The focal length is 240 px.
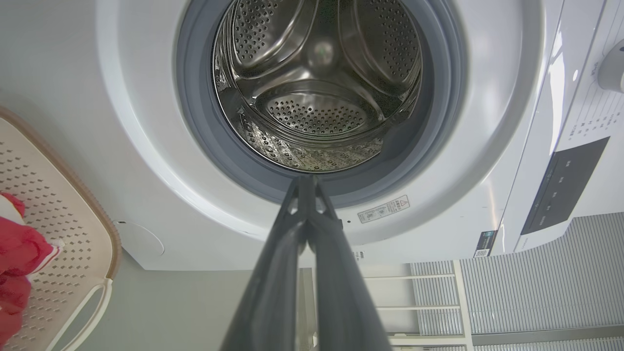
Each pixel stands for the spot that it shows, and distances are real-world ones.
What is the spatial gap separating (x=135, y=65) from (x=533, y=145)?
0.50m

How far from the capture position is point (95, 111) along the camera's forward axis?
313 mm

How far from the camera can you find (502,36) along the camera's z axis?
0.23 m

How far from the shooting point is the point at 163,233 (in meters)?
0.44

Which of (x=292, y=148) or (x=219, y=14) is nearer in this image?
(x=219, y=14)

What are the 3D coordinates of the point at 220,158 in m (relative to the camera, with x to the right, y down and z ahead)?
(-0.136, -0.016, 0.360)

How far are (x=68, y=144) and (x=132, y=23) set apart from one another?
225 mm

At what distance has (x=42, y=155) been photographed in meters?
0.30

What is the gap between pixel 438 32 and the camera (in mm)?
242

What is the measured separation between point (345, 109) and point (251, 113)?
0.951 ft

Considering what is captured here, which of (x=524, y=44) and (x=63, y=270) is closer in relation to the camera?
(x=524, y=44)

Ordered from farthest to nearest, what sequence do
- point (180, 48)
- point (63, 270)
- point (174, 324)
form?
point (174, 324)
point (63, 270)
point (180, 48)

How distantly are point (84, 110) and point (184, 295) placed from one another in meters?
0.58

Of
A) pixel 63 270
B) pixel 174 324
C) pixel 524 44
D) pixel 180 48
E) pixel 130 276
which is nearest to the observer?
pixel 524 44

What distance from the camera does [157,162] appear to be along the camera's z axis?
36.3 centimetres

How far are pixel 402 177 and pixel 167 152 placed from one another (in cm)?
35.0

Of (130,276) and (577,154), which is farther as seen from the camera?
(130,276)

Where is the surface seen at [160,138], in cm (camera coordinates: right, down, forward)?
(-22.0, -4.5, 34.8)

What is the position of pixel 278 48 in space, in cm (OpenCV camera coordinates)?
(-9.1, -33.5, 66.6)

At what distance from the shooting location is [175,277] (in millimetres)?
659

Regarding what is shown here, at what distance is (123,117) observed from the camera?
0.32 m

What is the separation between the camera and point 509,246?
1.243 ft

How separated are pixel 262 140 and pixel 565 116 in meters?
0.62
